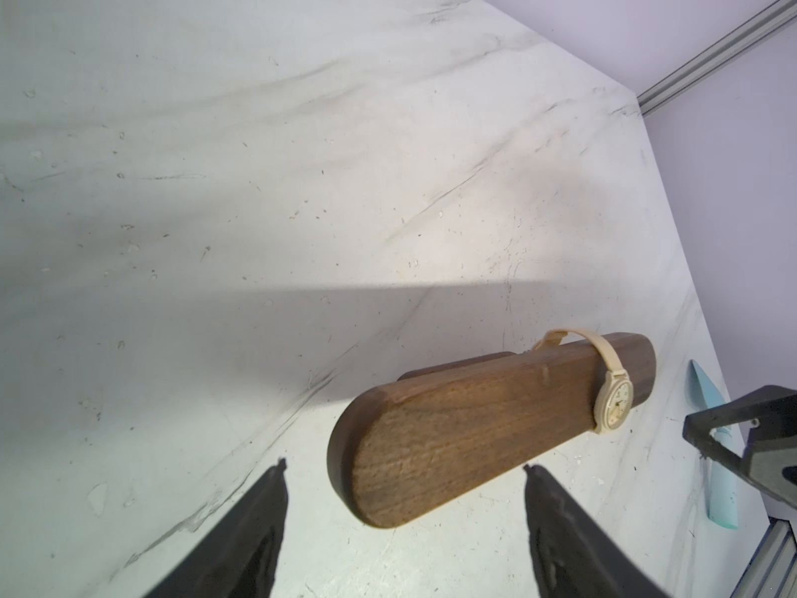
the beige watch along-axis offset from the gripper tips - 9.3 centimetres
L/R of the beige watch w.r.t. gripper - right
